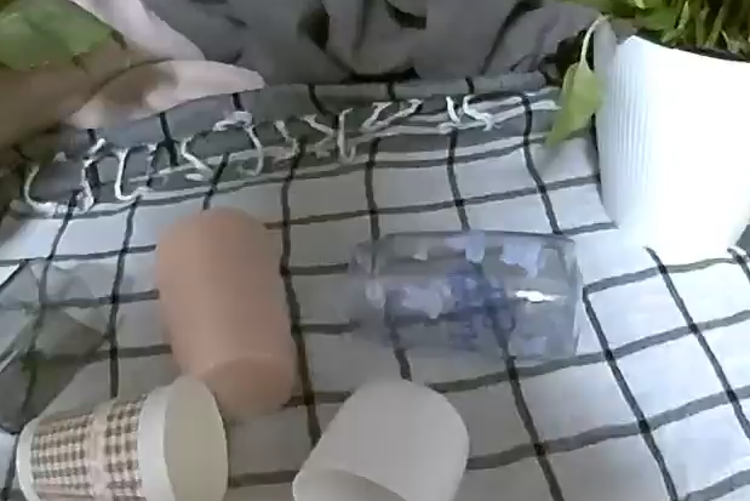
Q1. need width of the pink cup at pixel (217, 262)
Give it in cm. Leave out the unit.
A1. 6.7

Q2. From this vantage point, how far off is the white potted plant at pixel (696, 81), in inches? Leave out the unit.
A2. 14.0

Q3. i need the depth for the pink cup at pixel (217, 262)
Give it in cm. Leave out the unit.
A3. 39.9

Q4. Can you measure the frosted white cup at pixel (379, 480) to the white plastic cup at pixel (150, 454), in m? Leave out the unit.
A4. 0.102

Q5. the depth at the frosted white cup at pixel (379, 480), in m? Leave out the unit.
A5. 0.298

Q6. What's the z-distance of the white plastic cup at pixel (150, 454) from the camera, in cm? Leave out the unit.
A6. 31.8

